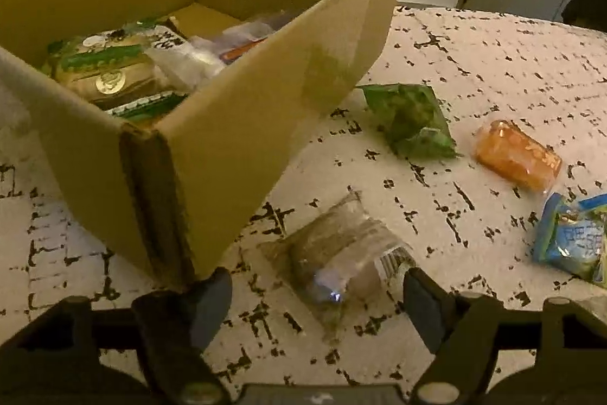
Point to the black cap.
Not in view.
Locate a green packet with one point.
(407, 119)
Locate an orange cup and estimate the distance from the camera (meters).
No orange cup in view.
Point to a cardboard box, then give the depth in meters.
(236, 142), 0.110 meters
